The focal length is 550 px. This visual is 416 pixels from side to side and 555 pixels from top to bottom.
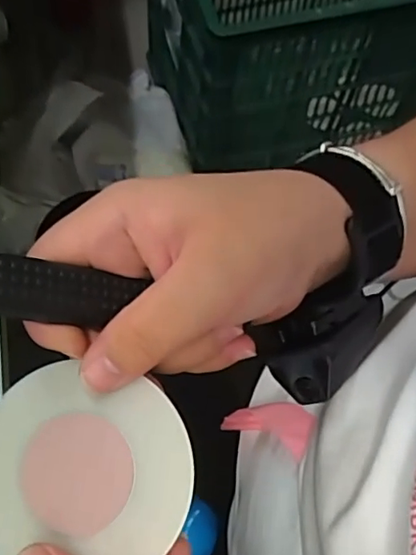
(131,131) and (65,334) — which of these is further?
(131,131)

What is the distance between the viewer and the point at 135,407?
19.9 centimetres

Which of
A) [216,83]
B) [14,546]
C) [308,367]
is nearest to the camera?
[14,546]

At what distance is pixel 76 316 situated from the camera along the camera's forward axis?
0.201 m

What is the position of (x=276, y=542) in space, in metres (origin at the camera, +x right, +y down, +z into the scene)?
(0.042, 0.159, 0.314)

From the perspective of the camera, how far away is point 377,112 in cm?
116.4

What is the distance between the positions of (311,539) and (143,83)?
1.133 meters

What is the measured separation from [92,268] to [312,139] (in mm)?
1030

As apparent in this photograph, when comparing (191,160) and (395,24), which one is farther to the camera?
(191,160)

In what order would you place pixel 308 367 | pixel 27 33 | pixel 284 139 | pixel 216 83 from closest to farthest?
pixel 308 367
pixel 216 83
pixel 284 139
pixel 27 33

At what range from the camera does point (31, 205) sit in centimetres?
92.4

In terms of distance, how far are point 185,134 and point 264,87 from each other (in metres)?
0.215

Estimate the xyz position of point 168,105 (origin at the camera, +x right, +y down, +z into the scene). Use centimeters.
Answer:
(-8.9, -33.5, 120.4)

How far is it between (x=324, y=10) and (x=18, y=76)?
79.6cm

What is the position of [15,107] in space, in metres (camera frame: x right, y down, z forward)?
(-0.479, -0.408, 1.404)

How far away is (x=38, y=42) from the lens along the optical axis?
137.3cm

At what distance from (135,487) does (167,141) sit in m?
0.995

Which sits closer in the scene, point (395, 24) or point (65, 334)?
point (65, 334)

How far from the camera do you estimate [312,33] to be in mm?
911

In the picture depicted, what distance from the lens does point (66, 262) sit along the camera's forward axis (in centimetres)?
20.6

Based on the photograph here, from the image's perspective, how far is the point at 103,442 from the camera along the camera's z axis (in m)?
0.195

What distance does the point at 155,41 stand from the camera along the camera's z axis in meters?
1.291

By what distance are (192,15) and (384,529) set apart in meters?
0.863
